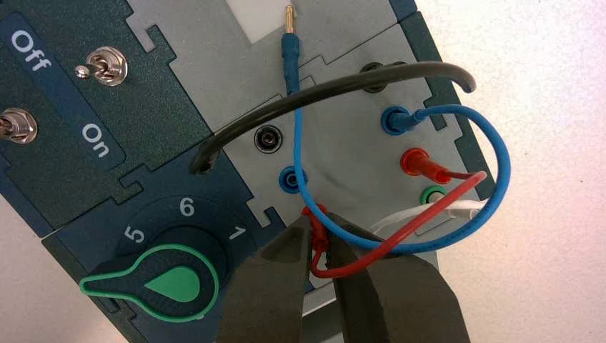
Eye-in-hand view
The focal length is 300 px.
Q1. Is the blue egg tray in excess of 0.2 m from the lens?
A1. No blue egg tray in this image.

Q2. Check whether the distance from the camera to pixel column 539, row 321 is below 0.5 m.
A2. Yes.

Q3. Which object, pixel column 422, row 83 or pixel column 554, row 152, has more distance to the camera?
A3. Pixel column 554, row 152.

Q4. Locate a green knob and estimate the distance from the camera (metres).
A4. column 154, row 282, 0.139 m

